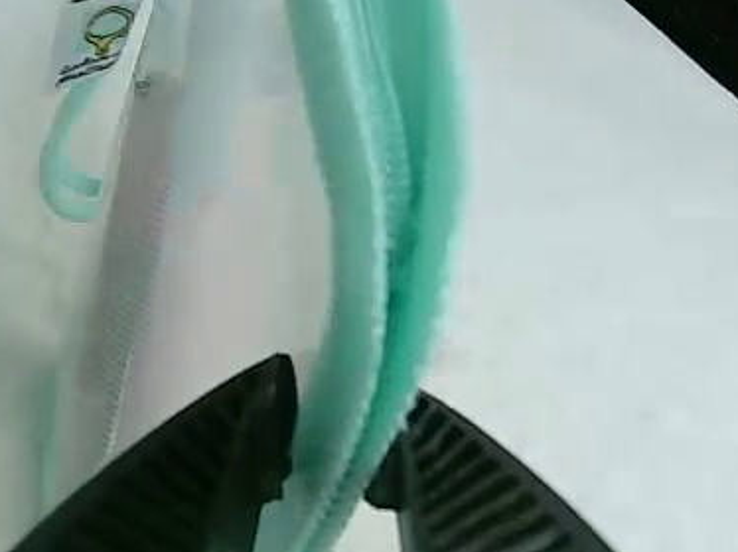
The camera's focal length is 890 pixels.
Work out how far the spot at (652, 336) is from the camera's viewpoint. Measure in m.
It's roughly 0.354 m from the lens.
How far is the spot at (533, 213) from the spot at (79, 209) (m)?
Somewhere around 0.175 m.
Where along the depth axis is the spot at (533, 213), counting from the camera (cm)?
It's roughly 36.0 cm from the lens.
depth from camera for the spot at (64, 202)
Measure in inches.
I'd estimate 12.0 in.
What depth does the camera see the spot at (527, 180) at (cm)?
It's roughly 36.6 cm from the lens.
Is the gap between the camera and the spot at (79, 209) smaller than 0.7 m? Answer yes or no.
yes
